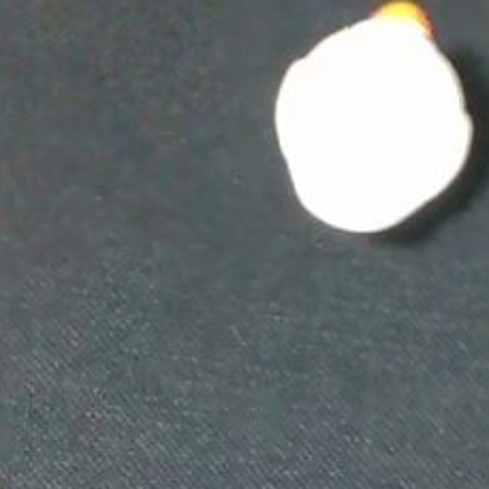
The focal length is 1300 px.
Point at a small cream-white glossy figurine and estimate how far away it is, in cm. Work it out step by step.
Pixel: (374, 127)
Edges: (327, 37), (415, 213)
Apparent size = sqrt((415 - 327)**2 + (213 - 37)**2) = 197 px
Actual size ~ 4.7 cm
Distance = focal length * actual size / apparent size = 1300 * 4.7 / 197 = 31.0 cm
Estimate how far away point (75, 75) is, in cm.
33.9
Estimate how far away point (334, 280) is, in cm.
34.0
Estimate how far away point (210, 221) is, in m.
0.340
